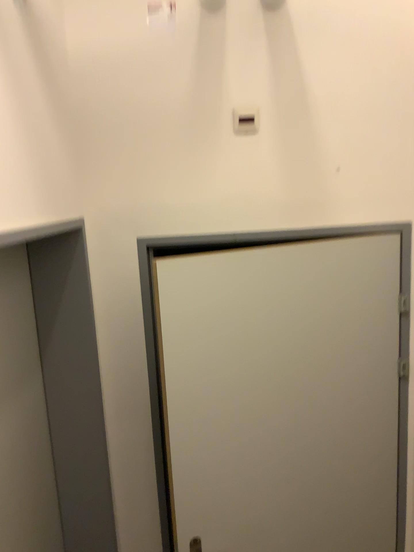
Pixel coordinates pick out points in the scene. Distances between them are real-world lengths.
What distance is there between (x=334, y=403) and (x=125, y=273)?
2.93 feet

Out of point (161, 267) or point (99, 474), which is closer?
point (161, 267)

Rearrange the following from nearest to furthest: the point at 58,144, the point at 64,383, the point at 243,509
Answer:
the point at 58,144, the point at 243,509, the point at 64,383

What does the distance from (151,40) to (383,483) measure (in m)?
1.86

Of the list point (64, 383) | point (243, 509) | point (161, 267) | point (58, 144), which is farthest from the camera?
point (64, 383)

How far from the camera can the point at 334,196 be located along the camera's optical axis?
165cm

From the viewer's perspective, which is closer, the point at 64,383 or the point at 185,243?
the point at 185,243

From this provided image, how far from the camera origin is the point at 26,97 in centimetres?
116

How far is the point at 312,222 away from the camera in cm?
166

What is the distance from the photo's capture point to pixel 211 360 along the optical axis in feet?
4.64

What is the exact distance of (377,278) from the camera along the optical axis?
5.36 feet

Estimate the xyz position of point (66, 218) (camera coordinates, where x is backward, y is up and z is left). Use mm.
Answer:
(-1462, 167, 446)

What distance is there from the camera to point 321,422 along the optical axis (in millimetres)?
1622

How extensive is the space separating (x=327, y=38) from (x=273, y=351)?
3.52ft

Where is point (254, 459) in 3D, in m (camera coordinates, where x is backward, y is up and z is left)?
(-1.52, -0.63, -0.16)

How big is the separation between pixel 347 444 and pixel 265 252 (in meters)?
0.82

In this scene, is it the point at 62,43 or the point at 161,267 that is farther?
the point at 62,43

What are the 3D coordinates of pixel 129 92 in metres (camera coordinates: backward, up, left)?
(-1.58, 0.61, 0.27)

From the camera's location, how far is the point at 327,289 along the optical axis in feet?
5.11

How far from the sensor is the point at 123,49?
1.55 m

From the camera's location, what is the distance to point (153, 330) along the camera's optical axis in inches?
63.7

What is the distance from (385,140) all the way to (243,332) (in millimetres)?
855

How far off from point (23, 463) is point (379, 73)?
175 cm
